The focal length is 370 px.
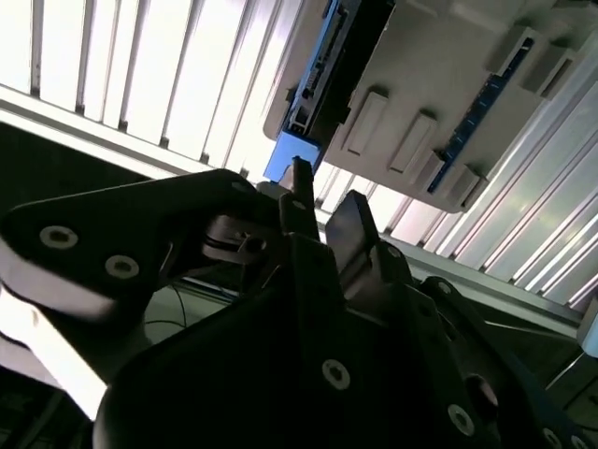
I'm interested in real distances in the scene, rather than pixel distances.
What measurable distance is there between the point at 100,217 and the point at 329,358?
0.055 meters

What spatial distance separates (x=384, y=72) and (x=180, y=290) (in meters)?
1.211

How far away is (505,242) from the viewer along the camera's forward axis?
38.4 cm

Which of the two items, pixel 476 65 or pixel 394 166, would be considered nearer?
pixel 476 65

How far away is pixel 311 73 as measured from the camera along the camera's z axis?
0.168m

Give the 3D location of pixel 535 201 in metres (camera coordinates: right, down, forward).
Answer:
(0.233, -0.020, 0.358)

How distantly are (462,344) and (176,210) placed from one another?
87mm

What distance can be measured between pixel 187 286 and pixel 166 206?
1310 millimetres

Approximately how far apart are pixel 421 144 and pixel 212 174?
0.254 m

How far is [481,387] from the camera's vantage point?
97 mm

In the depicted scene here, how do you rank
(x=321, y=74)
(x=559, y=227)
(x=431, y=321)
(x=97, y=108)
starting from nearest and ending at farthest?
(x=431, y=321), (x=321, y=74), (x=97, y=108), (x=559, y=227)

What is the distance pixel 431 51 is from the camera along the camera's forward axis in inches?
11.29

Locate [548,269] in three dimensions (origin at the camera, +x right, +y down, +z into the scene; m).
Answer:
(0.274, 0.052, 0.400)

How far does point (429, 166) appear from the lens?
1.064 ft

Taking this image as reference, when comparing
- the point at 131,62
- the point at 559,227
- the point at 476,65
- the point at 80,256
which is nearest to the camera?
the point at 80,256

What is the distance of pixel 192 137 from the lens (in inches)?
13.55

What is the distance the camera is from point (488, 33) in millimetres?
279

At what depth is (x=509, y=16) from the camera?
0.273 m

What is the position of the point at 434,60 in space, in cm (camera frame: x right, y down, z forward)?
(10.8, -12.8, 29.0)

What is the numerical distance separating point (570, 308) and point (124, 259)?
0.509 metres

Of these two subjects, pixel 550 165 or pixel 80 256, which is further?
pixel 550 165

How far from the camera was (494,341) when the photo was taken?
10.3 centimetres

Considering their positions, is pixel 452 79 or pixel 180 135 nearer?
pixel 452 79
